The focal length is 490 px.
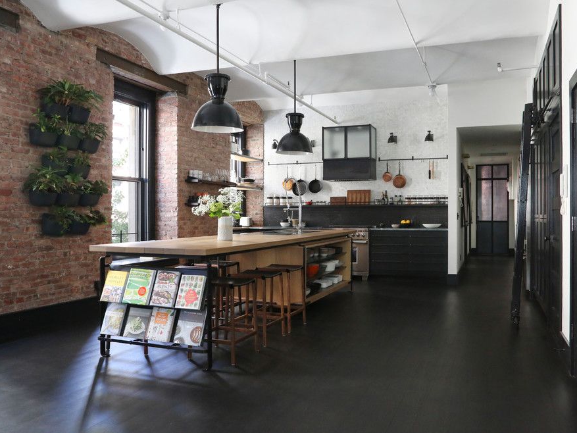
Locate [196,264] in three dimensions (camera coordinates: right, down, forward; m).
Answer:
(-1.00, 0.53, 5.40)

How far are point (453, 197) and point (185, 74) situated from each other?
15.6 ft

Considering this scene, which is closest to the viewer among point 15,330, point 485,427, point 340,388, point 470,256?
point 485,427

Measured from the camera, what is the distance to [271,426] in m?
2.66

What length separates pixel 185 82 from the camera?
24.9ft

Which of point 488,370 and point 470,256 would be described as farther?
point 470,256

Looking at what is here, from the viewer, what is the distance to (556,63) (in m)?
4.35

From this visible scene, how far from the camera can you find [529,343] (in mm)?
4348

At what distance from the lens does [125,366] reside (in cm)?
376

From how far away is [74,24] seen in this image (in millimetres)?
5177

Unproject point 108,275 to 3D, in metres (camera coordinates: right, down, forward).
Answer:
(-1.49, 0.49, 4.12)

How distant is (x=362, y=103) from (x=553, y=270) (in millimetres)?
6012

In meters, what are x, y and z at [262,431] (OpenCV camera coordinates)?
(-0.14, 1.14, 2.61)

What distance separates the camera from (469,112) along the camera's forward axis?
813 cm

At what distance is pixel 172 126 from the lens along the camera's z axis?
7391 millimetres

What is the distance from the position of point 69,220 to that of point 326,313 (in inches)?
118

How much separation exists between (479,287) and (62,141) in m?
6.19

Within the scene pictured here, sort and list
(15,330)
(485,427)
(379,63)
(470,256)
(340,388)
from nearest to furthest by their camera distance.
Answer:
(485,427)
(340,388)
(15,330)
(379,63)
(470,256)

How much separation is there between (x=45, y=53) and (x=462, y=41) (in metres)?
4.57

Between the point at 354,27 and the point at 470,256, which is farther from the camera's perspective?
the point at 470,256

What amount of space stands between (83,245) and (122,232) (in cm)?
129

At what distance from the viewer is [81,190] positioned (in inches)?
214

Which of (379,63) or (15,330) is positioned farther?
(379,63)
